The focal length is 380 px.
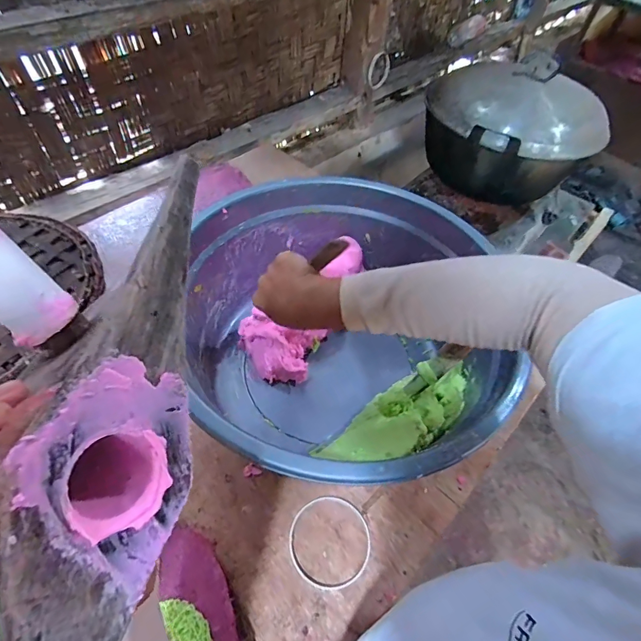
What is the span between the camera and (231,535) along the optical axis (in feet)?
1.38

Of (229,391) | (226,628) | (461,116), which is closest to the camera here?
(226,628)

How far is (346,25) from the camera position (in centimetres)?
100.4

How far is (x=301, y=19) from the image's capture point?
2.952 feet

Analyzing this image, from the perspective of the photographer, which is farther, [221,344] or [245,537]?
[221,344]

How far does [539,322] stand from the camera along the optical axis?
275 millimetres

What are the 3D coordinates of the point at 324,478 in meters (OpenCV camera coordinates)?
(0.003, 0.129, 0.312)

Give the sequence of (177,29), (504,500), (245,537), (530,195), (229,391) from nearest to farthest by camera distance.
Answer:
(245,537), (229,391), (177,29), (530,195), (504,500)

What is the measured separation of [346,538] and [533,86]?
1029 millimetres

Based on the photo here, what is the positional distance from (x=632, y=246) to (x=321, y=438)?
8.173ft

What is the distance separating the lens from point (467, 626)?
24.6 centimetres

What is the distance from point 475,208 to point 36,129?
38.93 inches

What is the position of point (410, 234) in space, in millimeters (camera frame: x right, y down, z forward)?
(130, -124, 555)

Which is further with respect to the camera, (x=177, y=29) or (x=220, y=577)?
(x=177, y=29)

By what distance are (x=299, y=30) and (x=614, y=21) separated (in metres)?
1.52

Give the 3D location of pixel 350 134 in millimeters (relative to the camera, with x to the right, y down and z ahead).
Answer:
(93, -575, 1178)

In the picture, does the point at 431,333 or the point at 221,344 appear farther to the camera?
the point at 221,344

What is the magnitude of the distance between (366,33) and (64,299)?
3.610 feet

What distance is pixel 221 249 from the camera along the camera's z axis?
1.696ft

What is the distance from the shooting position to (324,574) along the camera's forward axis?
0.41 m

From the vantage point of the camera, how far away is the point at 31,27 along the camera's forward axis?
549mm

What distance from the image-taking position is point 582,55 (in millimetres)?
1814

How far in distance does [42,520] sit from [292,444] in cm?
37.7
